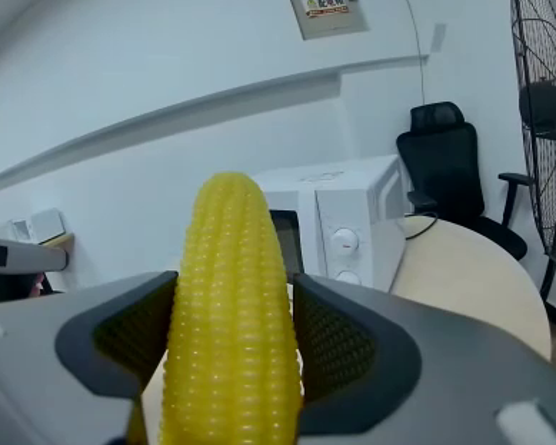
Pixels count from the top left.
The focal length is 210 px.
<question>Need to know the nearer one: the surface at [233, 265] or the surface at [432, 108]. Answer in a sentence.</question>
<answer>That's the surface at [233, 265].</answer>
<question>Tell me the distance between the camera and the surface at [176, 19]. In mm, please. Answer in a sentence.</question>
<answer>The camera is 877 millimetres from the surface at [176, 19].</answer>
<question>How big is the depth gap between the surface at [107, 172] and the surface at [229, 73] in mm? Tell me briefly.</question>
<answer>By about 279 millimetres.</answer>
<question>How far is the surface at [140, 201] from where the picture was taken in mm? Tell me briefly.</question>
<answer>Estimated at 1405 millimetres.</answer>
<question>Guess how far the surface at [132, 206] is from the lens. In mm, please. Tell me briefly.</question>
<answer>Roughly 1416 millimetres.</answer>
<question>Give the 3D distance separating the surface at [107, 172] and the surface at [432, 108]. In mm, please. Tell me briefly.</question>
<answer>Around 2319 millimetres, point to point.</answer>
